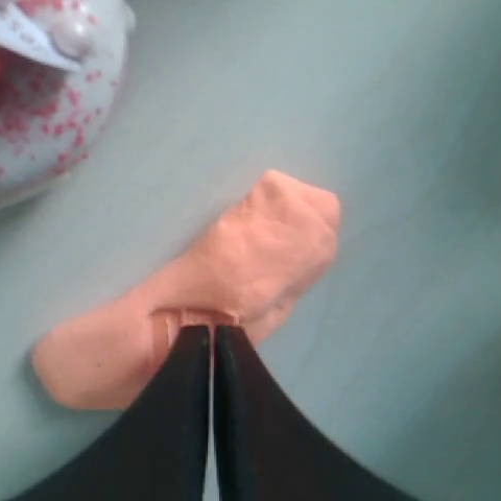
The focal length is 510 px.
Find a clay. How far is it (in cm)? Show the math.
Pixel: (242, 276)
Endpoints: (62, 404), (337, 202)
Size in pixels = sqrt((337 - 62)^2 + (404 - 202)^2) = 341 px
Physical size ≈ 8.8 cm
Distance = focal length * physical size / size in pixels = 510 * 8.8 / 341 = 13.2 cm
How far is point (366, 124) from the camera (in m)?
0.133
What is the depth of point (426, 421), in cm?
15.5
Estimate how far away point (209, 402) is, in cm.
10.3
